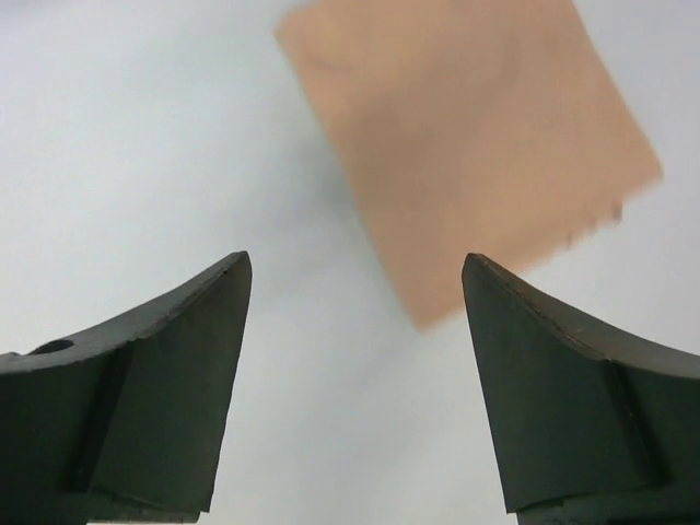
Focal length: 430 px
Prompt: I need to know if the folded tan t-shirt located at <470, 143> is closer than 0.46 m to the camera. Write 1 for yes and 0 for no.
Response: 1

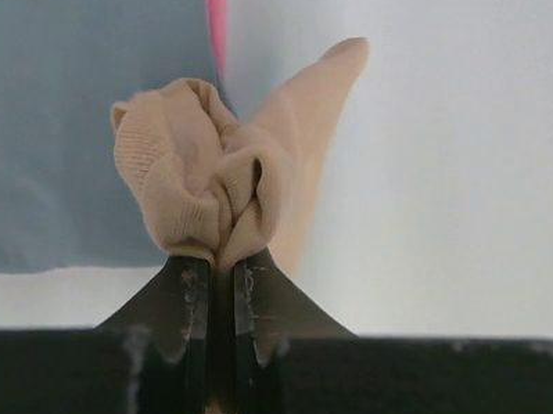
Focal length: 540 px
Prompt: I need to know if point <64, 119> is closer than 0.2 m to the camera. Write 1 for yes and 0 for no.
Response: 0

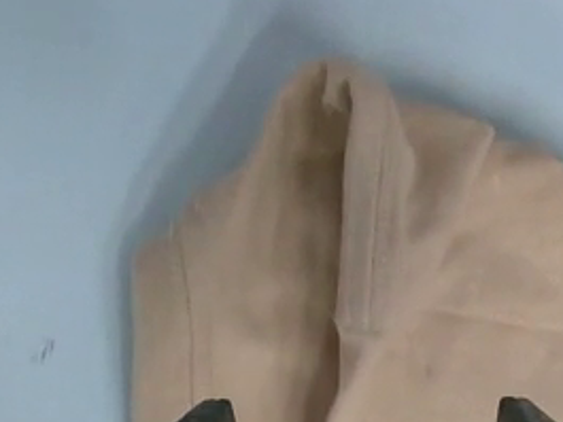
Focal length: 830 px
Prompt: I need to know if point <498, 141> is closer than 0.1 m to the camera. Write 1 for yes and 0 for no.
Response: 0

